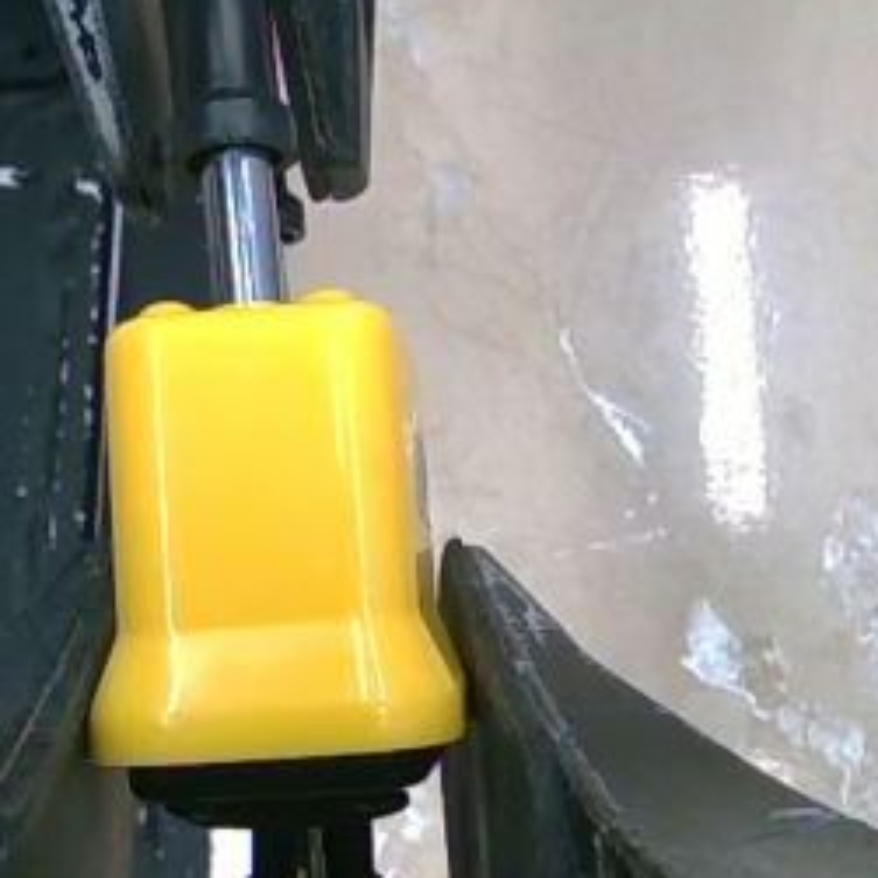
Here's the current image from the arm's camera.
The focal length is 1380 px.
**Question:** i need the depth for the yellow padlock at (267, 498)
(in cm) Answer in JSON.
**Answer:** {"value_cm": 10.1}

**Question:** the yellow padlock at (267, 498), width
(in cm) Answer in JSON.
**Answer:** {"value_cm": 2.3}

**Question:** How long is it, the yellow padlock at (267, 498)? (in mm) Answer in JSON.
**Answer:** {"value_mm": 34}

